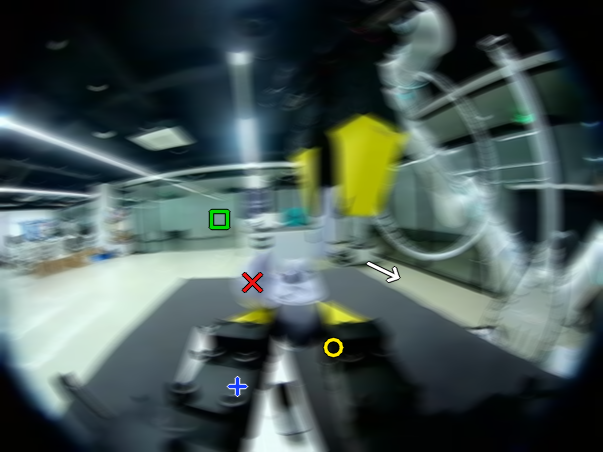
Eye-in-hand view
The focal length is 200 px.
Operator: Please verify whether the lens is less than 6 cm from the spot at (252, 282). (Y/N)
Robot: N
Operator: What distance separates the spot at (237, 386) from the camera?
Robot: The z-distance from the camera to the spot at (237, 386) is 4.7 cm.
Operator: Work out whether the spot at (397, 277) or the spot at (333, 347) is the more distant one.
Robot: Comparing the spot at (397, 277) with the spot at (333, 347), the object at greater depth is the spot at (397, 277).
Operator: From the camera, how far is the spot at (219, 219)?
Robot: The z-distance from the camera to the spot at (219, 219) is 460.9 cm.
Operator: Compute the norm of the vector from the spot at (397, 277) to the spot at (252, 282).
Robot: The Euclidean distance from the spot at (397, 277) to the spot at (252, 282) measures 284.6 cm.
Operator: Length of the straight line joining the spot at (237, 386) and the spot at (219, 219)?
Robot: The distance of the spot at (237, 386) from the spot at (219, 219) is about 502.9 cm.
